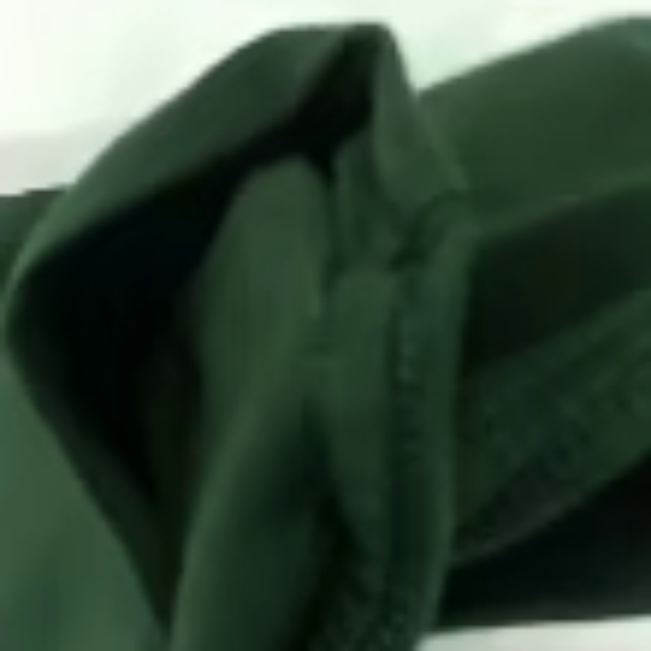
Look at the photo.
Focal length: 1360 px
**depth check: pixel (x=121, y=109) beyond pixel (x=529, y=32)? Answer in JSON.**
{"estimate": true}

**depth from camera for pixel (x=38, y=44)
Report lengths in centimeters. Answer in JSON.**
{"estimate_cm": 34}

**Can you tell how far pixel (x=44, y=162) is from the camera? Report lengths in centimeters. Answer in JSON.**
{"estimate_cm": 34}

**Need the closer of pixel (x=452, y=68) and pixel (x=14, y=97) to the camera. Answer in JSON.**
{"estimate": "pixel (x=452, y=68)"}

**Distance from pixel (x=38, y=44) to pixel (x=529, y=32)? Report lengths in centimeters. Answer in JSON.**
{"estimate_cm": 13}

**How far away does pixel (x=85, y=103) sit from the point where this was shot? Report lengths in centimeters. Answer in JSON.**
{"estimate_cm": 34}

